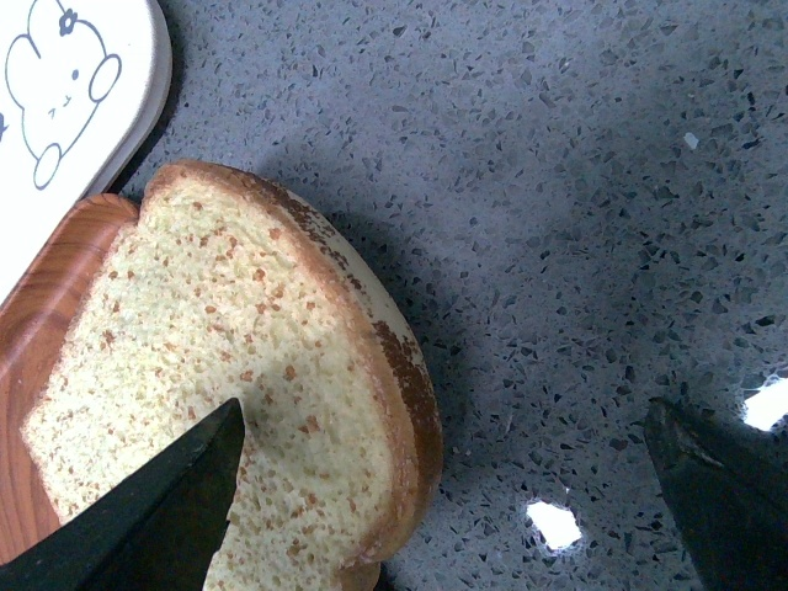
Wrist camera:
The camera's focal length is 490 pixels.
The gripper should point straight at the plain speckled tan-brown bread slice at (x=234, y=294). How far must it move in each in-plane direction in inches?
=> 1.7 inches to the left, then 0.7 inches up
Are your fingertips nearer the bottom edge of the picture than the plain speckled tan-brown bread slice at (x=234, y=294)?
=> yes
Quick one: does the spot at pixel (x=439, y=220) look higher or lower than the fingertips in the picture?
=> higher
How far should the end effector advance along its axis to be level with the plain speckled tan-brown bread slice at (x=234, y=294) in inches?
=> about 0.6 inches
